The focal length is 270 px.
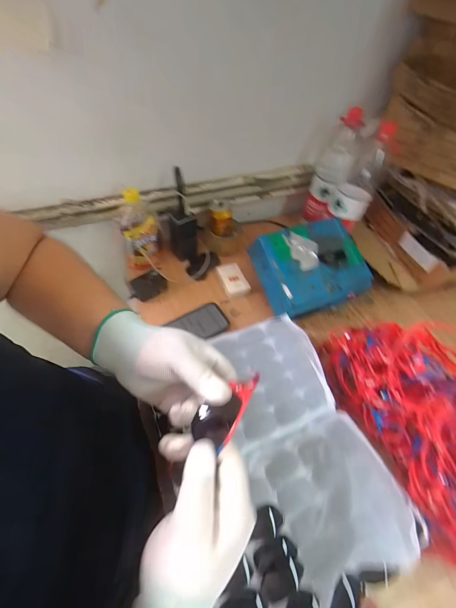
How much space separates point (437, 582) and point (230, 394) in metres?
0.488

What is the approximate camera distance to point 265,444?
16.60 inches

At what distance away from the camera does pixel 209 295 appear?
66.8cm

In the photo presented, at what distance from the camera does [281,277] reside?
0.589 metres

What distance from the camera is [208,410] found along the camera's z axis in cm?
27.0

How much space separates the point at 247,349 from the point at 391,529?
0.306 m

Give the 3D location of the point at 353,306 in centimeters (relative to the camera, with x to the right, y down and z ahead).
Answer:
(30.5, 0.5, 66.4)

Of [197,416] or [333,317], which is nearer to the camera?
[197,416]

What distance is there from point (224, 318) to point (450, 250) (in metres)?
0.569

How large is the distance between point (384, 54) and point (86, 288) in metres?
0.742

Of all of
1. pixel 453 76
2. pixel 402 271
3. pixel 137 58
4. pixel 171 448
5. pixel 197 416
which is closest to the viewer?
pixel 171 448

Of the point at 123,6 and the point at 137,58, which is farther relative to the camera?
the point at 137,58

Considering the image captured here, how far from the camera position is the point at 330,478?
0.380m

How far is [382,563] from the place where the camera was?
0.331 meters

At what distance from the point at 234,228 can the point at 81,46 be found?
445 mm

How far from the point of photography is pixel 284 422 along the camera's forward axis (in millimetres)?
439

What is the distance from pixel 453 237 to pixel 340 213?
0.869ft

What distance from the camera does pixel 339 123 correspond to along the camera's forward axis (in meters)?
0.640

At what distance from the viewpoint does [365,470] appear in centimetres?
37.8

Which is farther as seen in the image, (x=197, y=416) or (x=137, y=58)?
(x=137, y=58)

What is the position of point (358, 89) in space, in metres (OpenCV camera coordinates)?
(0.314, -0.515, 0.655)

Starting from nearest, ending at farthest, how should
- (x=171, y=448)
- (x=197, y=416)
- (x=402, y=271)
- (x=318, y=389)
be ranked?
(x=171, y=448) < (x=197, y=416) < (x=318, y=389) < (x=402, y=271)

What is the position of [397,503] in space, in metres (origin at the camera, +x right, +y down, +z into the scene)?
(0.225, 0.265, 0.362)
